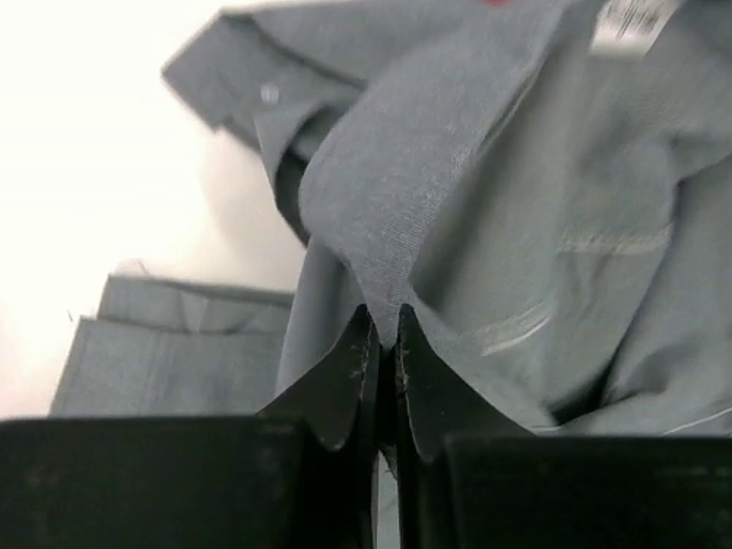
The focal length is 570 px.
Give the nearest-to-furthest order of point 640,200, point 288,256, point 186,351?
point 640,200, point 186,351, point 288,256

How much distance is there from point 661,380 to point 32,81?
41.4 centimetres

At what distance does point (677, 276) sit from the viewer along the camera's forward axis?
243 mm

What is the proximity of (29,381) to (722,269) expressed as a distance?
357 mm

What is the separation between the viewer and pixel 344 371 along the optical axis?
9.9 centimetres

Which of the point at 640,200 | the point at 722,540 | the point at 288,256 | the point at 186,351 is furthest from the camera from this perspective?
the point at 288,256

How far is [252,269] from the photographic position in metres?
0.341

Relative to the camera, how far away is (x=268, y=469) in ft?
0.115

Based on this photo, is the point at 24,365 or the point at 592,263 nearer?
the point at 592,263

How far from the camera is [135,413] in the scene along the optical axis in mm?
300

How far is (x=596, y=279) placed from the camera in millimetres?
236

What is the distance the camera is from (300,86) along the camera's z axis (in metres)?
0.360

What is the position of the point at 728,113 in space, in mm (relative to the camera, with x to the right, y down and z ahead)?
(133, -59, 201)

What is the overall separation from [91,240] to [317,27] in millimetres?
192

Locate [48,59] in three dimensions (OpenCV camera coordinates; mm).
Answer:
(-214, -146, 381)

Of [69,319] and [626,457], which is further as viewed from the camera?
[69,319]

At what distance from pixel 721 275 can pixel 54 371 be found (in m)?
0.344

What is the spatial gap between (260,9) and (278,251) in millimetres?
163

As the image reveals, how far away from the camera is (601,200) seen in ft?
0.721

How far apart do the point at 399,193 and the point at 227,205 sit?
24.0 cm

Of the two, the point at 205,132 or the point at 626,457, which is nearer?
the point at 626,457

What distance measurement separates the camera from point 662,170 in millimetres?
216

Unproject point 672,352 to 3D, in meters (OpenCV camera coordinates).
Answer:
(0.135, 0.034, 0.249)
